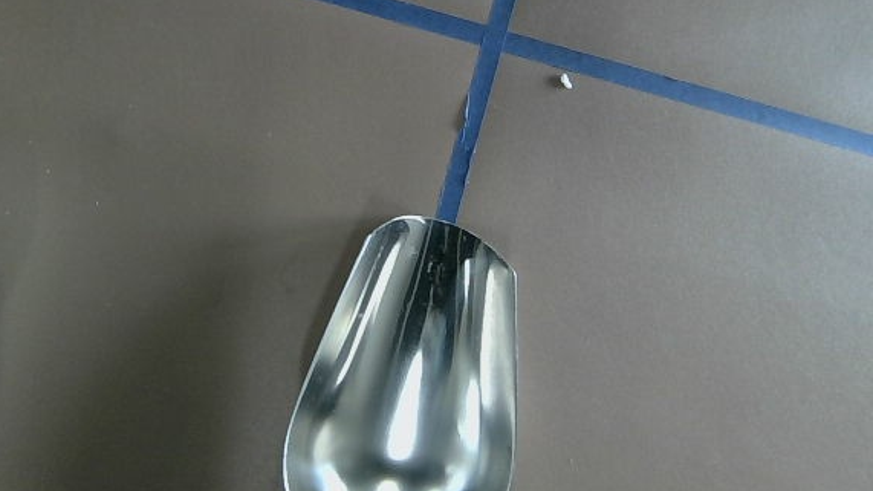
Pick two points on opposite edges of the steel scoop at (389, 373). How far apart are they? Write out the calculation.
Physical size ≈ 9.3 cm
Edge pixels: (308, 373), (516, 373)
Size in pixels = 516 − 308 = 208 px
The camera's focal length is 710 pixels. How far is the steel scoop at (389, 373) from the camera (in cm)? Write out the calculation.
Depth = focal length × physical size ÷ size in pixels = 710 × 9.3 ÷ 208 = 31.7 cm
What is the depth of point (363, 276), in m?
0.303
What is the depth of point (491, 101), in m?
0.331
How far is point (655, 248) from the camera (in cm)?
33.9
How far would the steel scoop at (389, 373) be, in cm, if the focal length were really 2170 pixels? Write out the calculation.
Depth = focal length × physical size ÷ size in pixels = 2170 × 9.3 ÷ 208 = 97.0 cm
